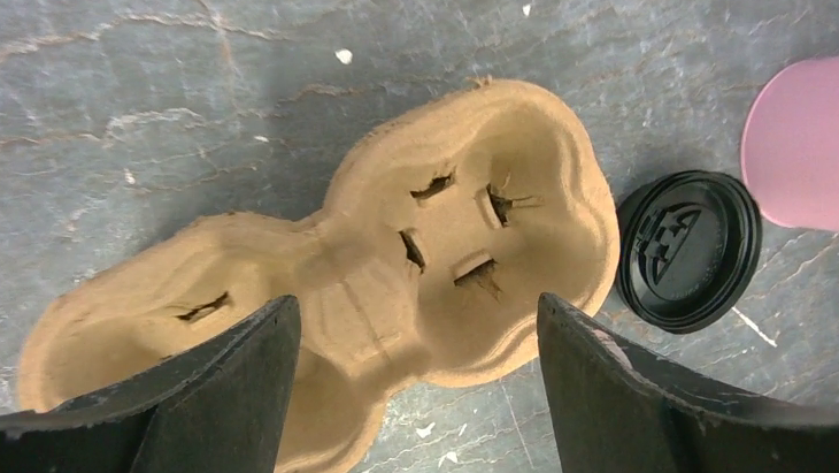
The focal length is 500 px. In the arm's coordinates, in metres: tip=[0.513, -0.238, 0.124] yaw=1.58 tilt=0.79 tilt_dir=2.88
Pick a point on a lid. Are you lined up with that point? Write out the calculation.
Lid: at (690, 214)
Going straight down, the gripper lands at: (392, 283)
Gap right in the image ≈ 0.182 m
Gap up in the image ≈ 0.017 m
Image right, in the arm's axes = (cos(yaw), sin(yaw)) = (cos(1.58), sin(1.58)) = (-0.009, 1.000)
Image up, in the arm's axes = (-sin(yaw), cos(yaw)) = (-1.000, -0.009)
Move = gap right × image right + gap up × image up = 0.182 × (-0.009, 1.000) + 0.017 × (-1.000, -0.009) = (-0.019, 0.182) m
Goal = tip + move = (0.513, -0.238) + (-0.019, 0.182) = (0.494, -0.056) m
Length of the move = √((-0.019)² + 0.182²) = 0.183 m
Lined up (within 0.02 m)? 0.183 ≥ 0.02, so no
